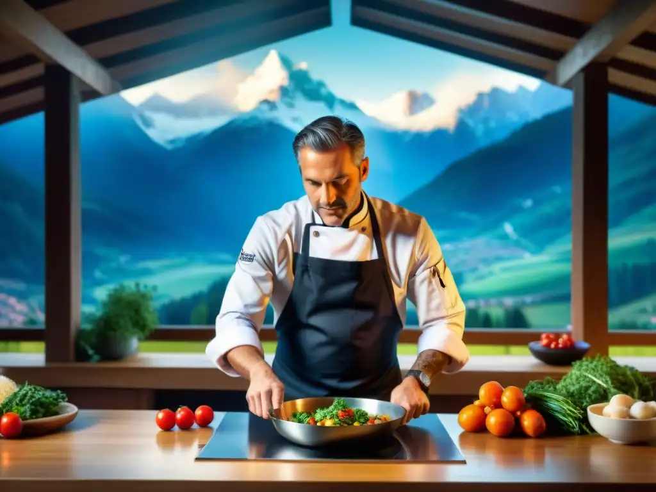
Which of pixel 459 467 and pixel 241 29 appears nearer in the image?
pixel 459 467

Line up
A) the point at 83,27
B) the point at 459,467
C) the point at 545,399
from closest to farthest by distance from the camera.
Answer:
1. the point at 459,467
2. the point at 545,399
3. the point at 83,27

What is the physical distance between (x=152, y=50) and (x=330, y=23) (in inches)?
67.4

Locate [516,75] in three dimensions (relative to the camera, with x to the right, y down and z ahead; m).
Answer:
(1.67, -1.51, 6.27)

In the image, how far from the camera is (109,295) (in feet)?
16.8

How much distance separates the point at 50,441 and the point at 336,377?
1.11 metres

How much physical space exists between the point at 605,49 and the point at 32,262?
5.00 meters

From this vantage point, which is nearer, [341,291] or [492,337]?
[341,291]

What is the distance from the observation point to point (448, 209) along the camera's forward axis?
6262 millimetres

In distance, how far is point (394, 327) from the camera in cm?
298

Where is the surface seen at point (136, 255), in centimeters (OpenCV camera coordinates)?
(-171, 8, 630)

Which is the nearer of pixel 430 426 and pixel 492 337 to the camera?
pixel 430 426

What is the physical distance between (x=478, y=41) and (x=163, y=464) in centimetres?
429

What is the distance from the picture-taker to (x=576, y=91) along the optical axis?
5.07 m

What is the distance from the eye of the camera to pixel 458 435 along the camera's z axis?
8.12 ft

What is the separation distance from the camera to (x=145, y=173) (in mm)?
6312

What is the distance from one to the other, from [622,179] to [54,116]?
15.6ft

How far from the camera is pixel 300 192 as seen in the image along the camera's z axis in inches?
246

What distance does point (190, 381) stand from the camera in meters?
4.66

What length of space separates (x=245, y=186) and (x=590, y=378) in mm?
4171

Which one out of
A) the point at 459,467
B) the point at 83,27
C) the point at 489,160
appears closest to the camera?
the point at 459,467

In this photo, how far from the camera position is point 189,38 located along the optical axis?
5305 mm

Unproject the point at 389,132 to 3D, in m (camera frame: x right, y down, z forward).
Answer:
(0.54, -1.01, 6.28)
